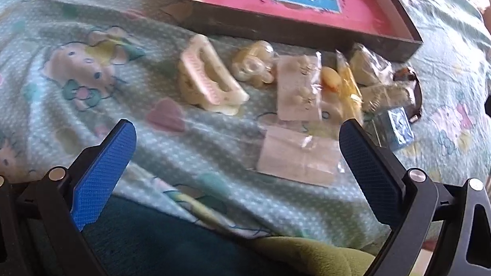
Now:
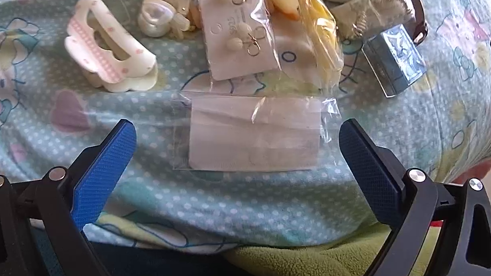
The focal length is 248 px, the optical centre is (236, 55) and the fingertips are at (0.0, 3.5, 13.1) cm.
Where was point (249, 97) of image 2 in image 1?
[302, 133]
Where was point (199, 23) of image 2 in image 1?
[274, 80]
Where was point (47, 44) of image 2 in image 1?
[153, 60]
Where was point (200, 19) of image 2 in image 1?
[275, 77]
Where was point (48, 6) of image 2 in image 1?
[156, 29]
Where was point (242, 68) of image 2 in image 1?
[298, 115]
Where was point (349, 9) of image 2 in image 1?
[370, 91]
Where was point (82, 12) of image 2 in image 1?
[195, 47]
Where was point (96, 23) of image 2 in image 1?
[204, 59]
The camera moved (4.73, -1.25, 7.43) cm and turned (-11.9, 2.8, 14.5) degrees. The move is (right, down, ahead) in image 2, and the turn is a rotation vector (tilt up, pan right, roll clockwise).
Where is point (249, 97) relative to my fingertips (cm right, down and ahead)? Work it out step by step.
Same point in image 1: (302, 133)
Lens distortion: too large to triangulate
Estimated depth ≈ 12.7 cm
Right of the camera = (x - centre x) * depth / focal length = (249 - 236) * 12.7 / 248 = 0.7 cm
Down from the camera = (y - centre y) * depth / focal length = (97 - 55) * 12.7 / 248 = 2.2 cm
Offset = (right, down, depth) - fingertips = (0.7, 2.2, 12.7) - (0.0, 3.5, 13.1) = (0.7, -1.3, -0.4) cm
Is that point where the fingertips would close? maybe
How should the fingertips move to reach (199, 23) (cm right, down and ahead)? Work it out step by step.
Same point in image 1: (274, 80)
Lens distortion: small
With the camera's turn undone = (274, 80) rotated by (11.9, -2.8, -14.5) degrees = (260, 20)
Disparity in x = 260 - 199 = 61 px
Pixels from centre = 260 - 236 = 24 px
Depth = (focal length * move right - pixels from centre * move ahead) / disparity = (248 * 4.73 - 24 * 7.43) / 61 = (1173.04 - 178.32) / 61 = 994.72 / 61 = 16.3 cm
Right of the camera = (x - centre x) * depth / focal length = (199 - 236) * 16.3 / 248 = -2.4 cm
Down from the camera = (y - centre y) * depth / focal length = (23 - 55) * 16.3 / 248 = -2.1 cm
Offset = (right, down, depth) - fingertips = (-2.4, -2.1, 16.3) - (0.0, 3.5, 13.1) = (-2.4, -5.6, 3.2) cm
Is that point where the fingertips would close? no
